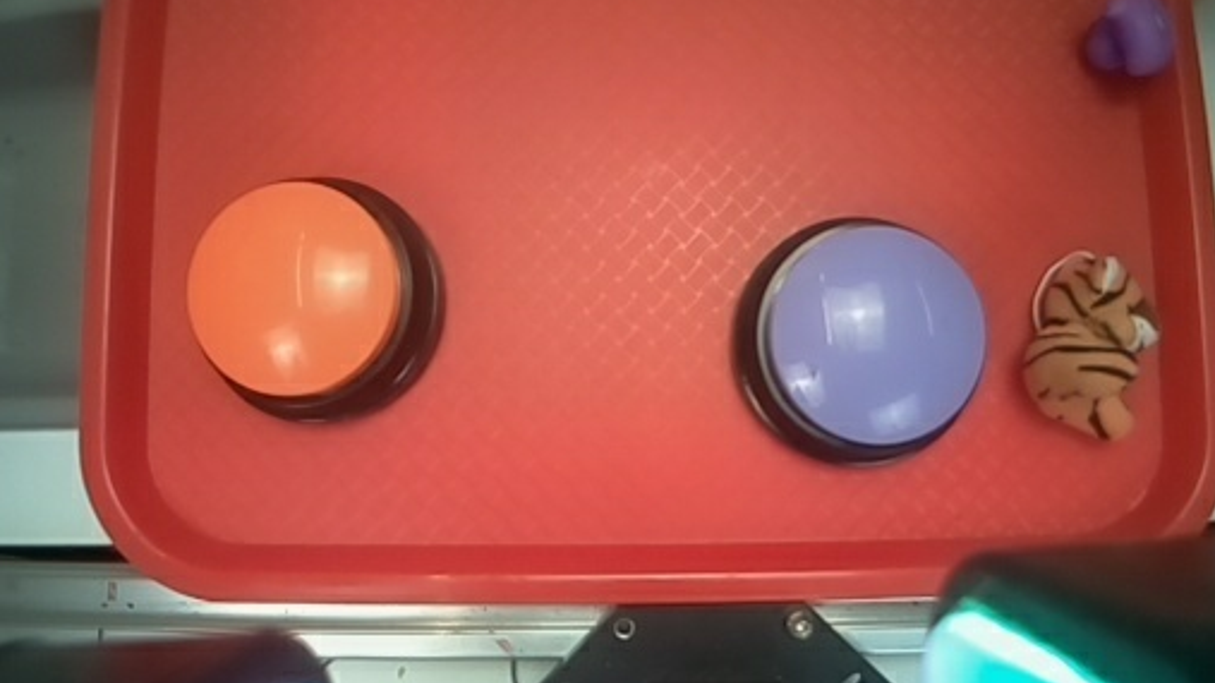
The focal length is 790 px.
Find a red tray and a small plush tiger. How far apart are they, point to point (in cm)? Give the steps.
Red tray: pixel (636, 73), depth ≈ 29.5 cm
Small plush tiger: pixel (1089, 343), depth ≈ 27.7 cm
Gap in the image plane ≈ 19.2 cm
Depth gap = 29.5 - 27.7 = 1.8 cm
Distance = sqrt(gap in the image plane^2 + depth gap^2) = sqrt(19.2^2 + 1.8^2) = 19.3 cm
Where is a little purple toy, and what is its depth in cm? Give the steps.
Pixel: (1129, 37)
Opposite edges: (1089, 32), (1173, 32)
Size in the image = 1173 - 1089 = 84 px
Physical size ≈ 3.0 cm
Distance from the camera = focal length * physical size / size in the image = 790 * 3.0 / 84 = 28.2 cm
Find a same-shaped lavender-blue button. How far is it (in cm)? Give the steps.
Pixel: (878, 329)
Opposite edges: (741, 341), (986, 341)
Size in the image = 986 - 741 = 245 px
Physical size ≈ 8.0 cm
Distance from the camera = focal length * physical size / size in the image = 790 * 8.0 / 245 = 25.8 cm
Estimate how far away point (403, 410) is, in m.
0.285
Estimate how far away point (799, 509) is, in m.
0.285
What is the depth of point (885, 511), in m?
0.285
